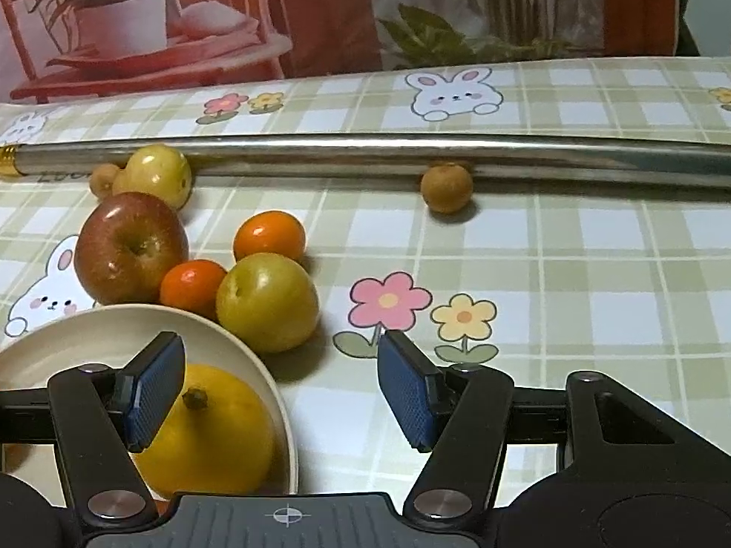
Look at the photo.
### width check, the small brown fruit located at (x=444, y=184) vs 59 mm: is it wider
no

### How much distance separates the camera from the small brown fruit located at (x=444, y=184), in mm?
305 mm

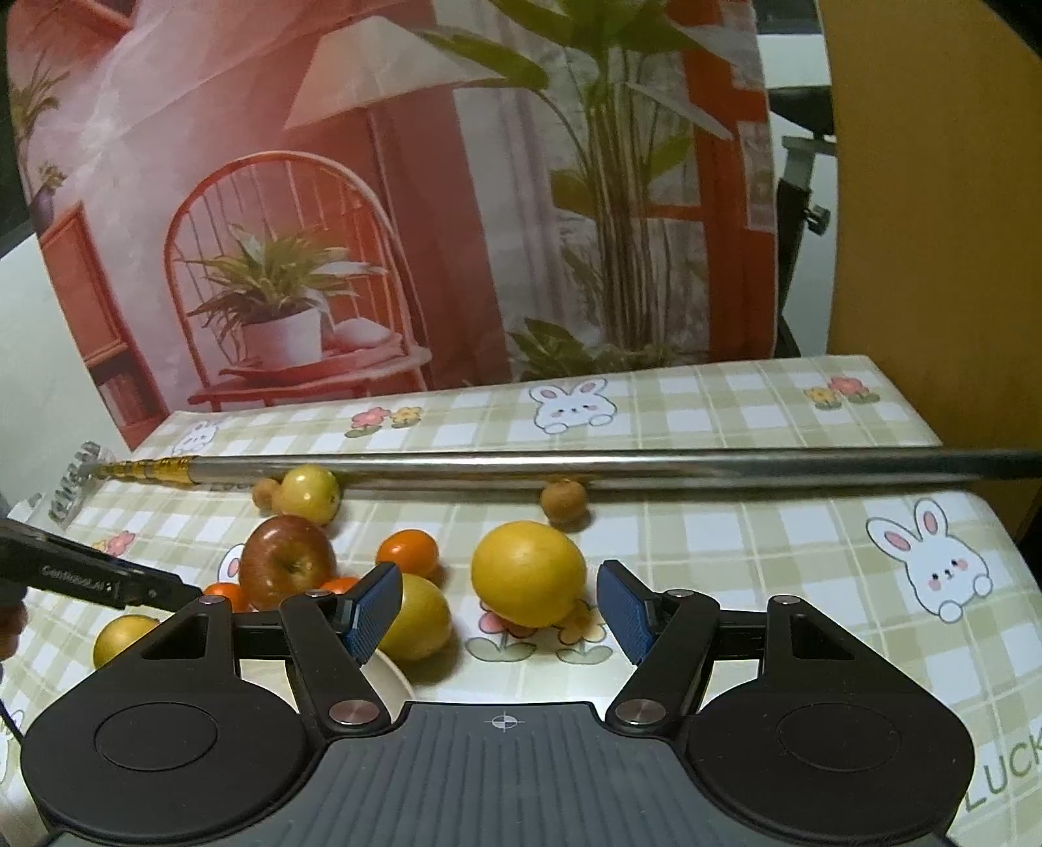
### width check, the large yellow fruit located at (x=526, y=569) vs 100 mm: is it wider
no

### How much distance separates the camera from the large yellow fruit located at (x=526, y=569), in mm?
236 mm

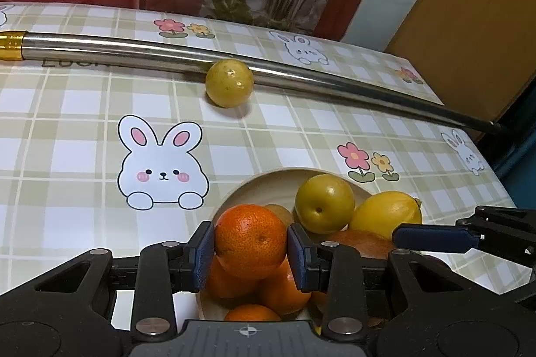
### width check, the yellow fruit located at (x=229, y=78) vs 30 mm: is it wider
yes

### How much distance separates the camera from the orange located at (x=249, y=234), in mm?
144 mm

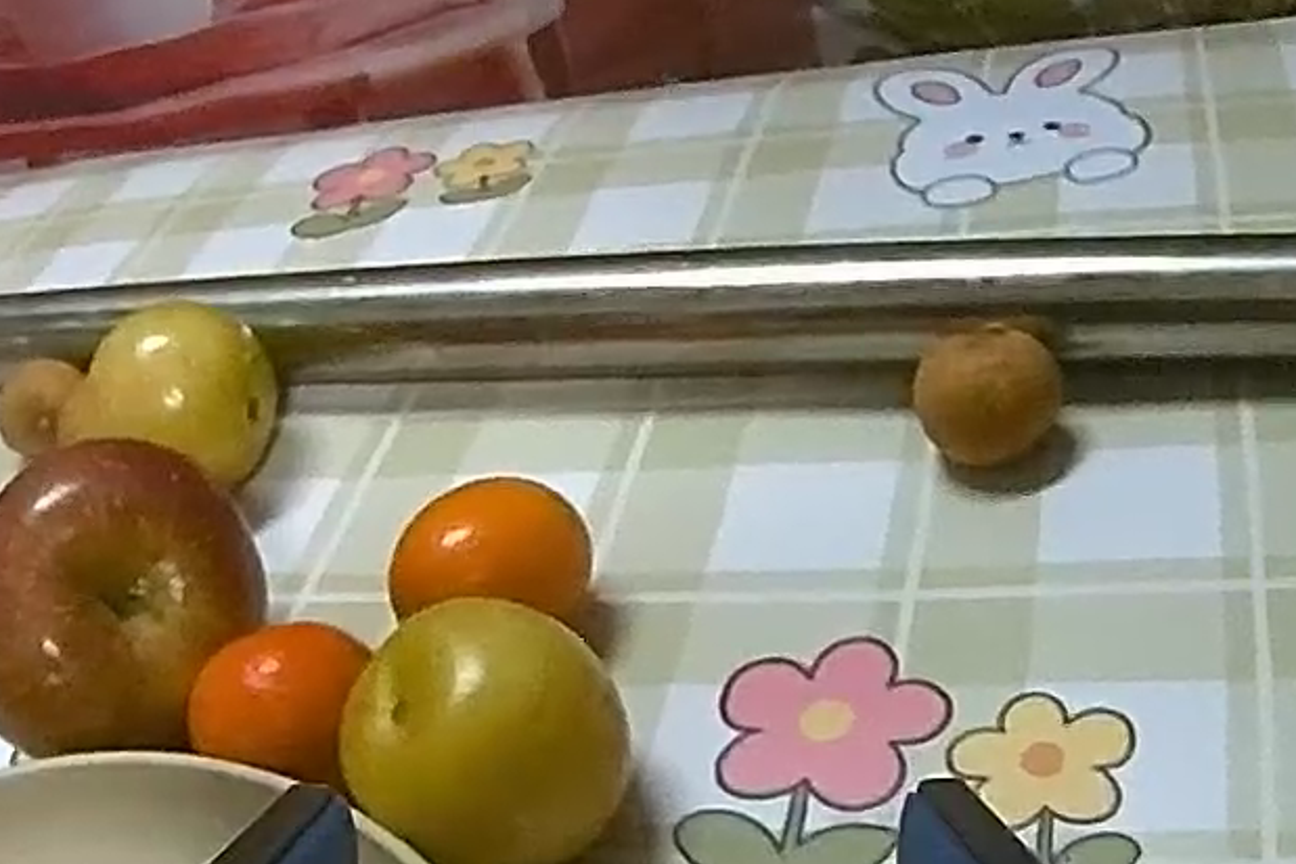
### How much distance separates the camera from the dark apple, in mm?
287 mm

